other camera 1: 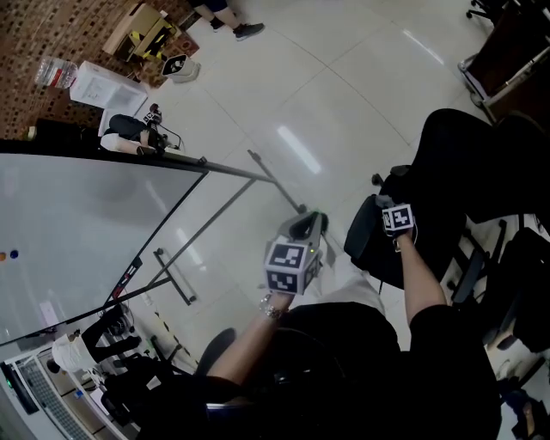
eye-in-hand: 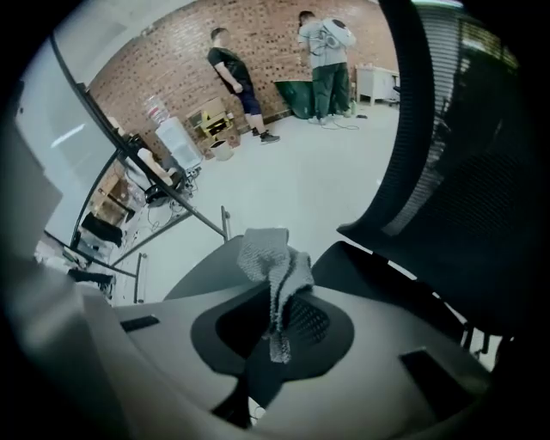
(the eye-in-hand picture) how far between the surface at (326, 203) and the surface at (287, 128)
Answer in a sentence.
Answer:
distance from the surface at (326, 203) to the surface at (287, 128) is roughly 150 cm
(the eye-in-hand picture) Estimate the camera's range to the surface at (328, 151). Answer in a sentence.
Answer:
The depth at the surface at (328, 151) is 120 cm.
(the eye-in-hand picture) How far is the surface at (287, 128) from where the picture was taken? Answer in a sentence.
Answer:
In camera coordinates, the surface at (287, 128) has a depth of 173 cm.
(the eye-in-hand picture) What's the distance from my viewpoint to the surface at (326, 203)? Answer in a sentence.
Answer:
The surface at (326, 203) lies at roughly 90 cm from the camera.
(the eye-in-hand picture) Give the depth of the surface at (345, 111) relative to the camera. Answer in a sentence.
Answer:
The surface at (345, 111) appears at a camera distance of 152 cm.
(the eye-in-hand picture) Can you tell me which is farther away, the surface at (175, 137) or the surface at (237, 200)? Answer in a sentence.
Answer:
Looking at the surface at (175, 137) and the surface at (237, 200), the one further back is the surface at (175, 137).
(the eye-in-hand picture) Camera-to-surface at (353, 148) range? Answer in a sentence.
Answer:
Measured from the camera, the surface at (353, 148) is 115 cm away.
